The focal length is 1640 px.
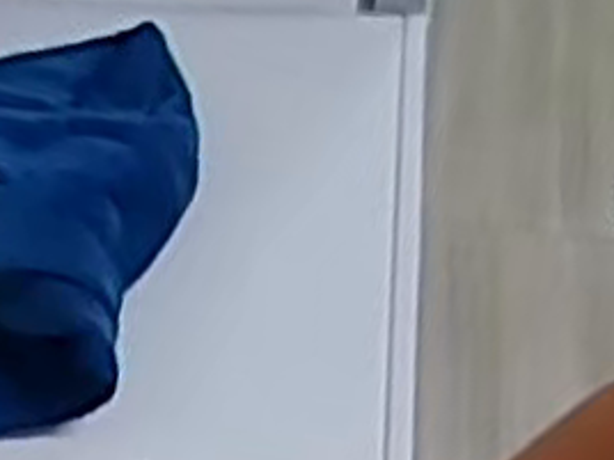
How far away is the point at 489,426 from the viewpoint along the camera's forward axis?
2.22 m

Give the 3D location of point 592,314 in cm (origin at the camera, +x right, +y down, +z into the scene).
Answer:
(36.2, 10.7, 215.3)

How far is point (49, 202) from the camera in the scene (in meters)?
0.67

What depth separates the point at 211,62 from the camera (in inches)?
32.20

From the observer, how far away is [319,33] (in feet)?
2.68

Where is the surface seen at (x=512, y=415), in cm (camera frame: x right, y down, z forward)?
(26.8, 24.3, 221.9)

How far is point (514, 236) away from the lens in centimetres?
200.1

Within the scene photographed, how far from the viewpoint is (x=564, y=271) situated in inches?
81.27

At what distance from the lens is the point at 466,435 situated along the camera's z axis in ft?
7.24

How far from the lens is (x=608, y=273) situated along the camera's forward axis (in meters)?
2.07

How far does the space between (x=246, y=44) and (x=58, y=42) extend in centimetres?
9.4

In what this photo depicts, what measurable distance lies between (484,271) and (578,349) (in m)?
0.20

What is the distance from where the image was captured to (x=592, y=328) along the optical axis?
7.074 feet

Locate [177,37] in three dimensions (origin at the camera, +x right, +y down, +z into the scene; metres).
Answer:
(-0.064, -0.095, 0.804)

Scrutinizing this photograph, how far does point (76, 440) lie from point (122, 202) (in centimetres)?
10.5

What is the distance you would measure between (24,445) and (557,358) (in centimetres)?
156.0

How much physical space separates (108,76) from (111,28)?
0.03 metres
